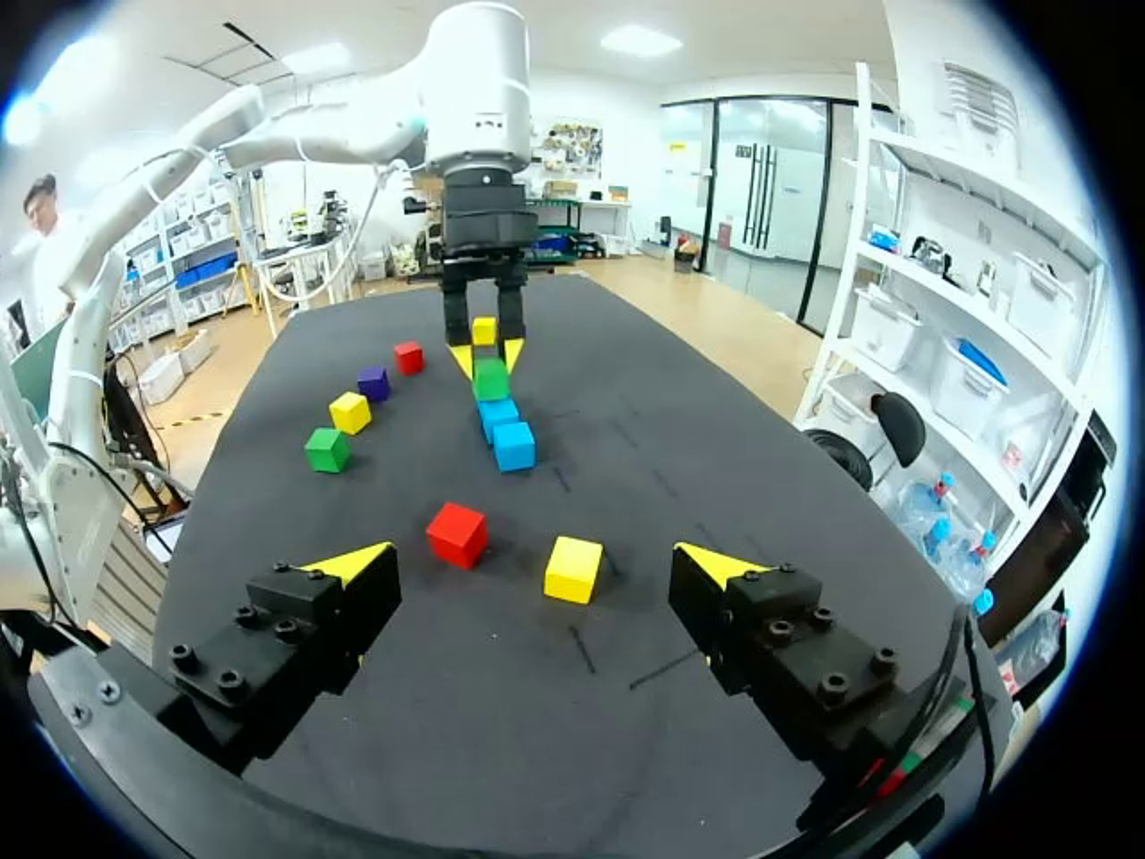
Query: Suppose you list the objects from nearest to farthest relative to the camera. Is the purple cube near (x=371, y=380) listed earlier than the yellow cube near (x=575, y=562)?
Result: no
Query: Once the picture is given a quarter turn to the left, is the yellow cube near (x=575, y=562) positioned higher or lower than the purple cube near (x=371, y=380)?
Result: higher
Query: If a robot cleared objects in order of distance from the camera, farthest first, would the yellow cube near (x=575, y=562) be cleared before the purple cube near (x=371, y=380)?
Result: no
Query: From the viewpoint of someone standing in front of the camera but facing toward the lens, on which side, left or right, does the yellow cube near (x=575, y=562) sit relative to the purple cube near (x=371, y=380)?
Result: left
Query: For a loop over y counting down from height-1 in top-left-origin pixel coordinates, which is reached first, the yellow cube near (x=575, y=562) or the purple cube near (x=371, y=380)?
Result: the yellow cube
